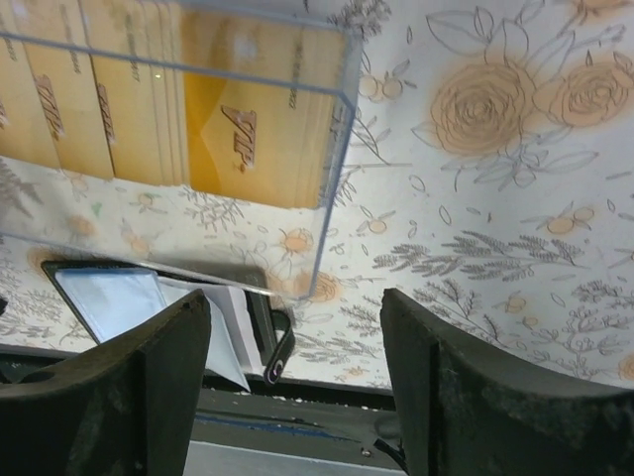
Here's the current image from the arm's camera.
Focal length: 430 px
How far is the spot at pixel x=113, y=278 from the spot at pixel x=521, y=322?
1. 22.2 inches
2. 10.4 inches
2
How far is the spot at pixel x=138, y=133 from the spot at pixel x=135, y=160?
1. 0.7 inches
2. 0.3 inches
1
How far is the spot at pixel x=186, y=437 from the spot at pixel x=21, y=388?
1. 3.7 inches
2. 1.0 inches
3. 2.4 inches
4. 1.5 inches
3
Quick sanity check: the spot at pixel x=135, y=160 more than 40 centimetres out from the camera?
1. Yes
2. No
2
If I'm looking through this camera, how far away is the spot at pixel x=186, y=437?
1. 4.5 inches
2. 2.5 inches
1
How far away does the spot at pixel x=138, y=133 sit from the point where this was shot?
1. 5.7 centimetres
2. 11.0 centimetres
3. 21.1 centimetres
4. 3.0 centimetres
3
